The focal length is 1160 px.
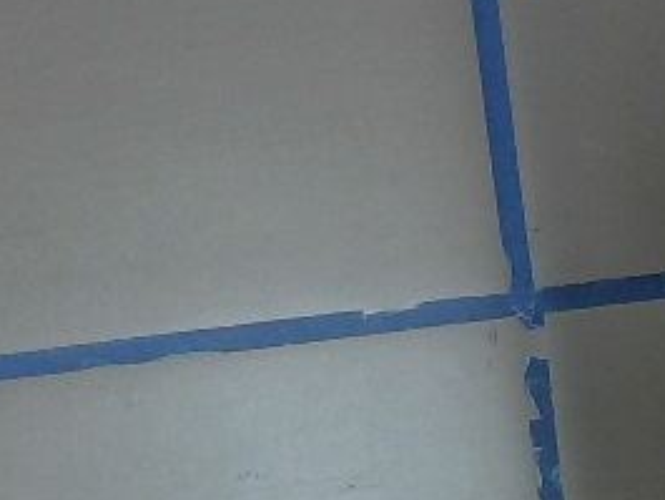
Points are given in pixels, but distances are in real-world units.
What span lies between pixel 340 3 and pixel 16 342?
0.594 ft

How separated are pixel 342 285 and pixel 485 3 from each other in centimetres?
11.8

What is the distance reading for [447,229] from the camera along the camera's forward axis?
0.446 meters

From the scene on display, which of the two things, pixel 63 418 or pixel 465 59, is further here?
pixel 63 418

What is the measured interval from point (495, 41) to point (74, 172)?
0.167 m

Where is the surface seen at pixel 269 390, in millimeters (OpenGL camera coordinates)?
(-24, -55, -461)

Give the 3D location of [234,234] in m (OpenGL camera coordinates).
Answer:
(-0.037, 0.005, -0.458)

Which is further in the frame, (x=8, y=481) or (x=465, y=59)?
(x=8, y=481)

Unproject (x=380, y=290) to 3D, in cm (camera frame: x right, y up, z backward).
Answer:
(1.8, -1.5, -45.1)

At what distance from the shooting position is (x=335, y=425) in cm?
45.8

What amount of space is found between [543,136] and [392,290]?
0.082 meters

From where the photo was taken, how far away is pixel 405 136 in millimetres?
445

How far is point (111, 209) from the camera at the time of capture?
1.525 ft

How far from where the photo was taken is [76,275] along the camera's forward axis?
46.9cm

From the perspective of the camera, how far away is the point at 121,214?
0.464 m

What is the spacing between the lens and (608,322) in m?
0.439

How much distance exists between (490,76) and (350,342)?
11.4cm

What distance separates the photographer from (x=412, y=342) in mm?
451

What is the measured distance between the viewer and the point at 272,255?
17.98 inches

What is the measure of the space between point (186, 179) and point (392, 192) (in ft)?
0.256
